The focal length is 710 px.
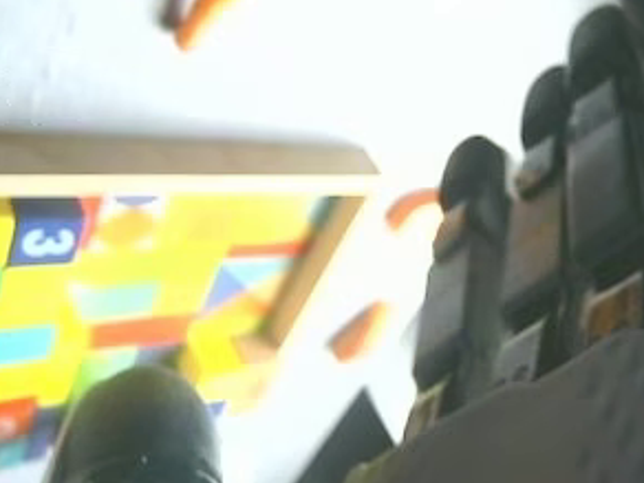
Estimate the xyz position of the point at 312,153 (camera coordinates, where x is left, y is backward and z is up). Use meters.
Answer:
(0.004, -0.395, 0.047)

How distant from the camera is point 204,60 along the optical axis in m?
0.335

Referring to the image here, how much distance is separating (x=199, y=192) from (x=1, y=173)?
98 millimetres

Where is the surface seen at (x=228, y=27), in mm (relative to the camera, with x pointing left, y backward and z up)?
(39, -328, 93)

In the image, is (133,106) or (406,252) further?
(406,252)

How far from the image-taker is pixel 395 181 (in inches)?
17.90

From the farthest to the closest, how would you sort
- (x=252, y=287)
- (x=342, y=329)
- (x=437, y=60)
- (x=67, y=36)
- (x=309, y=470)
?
(x=309, y=470) > (x=342, y=329) > (x=252, y=287) > (x=437, y=60) > (x=67, y=36)

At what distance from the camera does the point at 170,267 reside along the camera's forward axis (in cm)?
41.7

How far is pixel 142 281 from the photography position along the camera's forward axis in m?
0.413

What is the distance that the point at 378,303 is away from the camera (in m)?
0.554

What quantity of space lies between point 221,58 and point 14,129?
88mm

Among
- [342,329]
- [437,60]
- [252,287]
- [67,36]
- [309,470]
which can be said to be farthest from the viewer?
[309,470]

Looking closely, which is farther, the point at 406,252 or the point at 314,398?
the point at 314,398

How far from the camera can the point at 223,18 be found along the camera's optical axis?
32.5 centimetres

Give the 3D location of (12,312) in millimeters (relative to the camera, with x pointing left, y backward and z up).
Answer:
(133, -352, -31)

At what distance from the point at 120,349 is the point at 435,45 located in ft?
0.817

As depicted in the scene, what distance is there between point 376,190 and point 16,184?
17.5 cm

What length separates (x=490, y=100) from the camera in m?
0.439

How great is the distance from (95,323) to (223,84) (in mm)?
154

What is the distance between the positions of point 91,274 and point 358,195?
143 millimetres

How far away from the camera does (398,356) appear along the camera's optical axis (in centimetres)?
64.2

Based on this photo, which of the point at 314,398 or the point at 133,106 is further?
the point at 314,398

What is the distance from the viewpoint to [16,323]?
359 mm
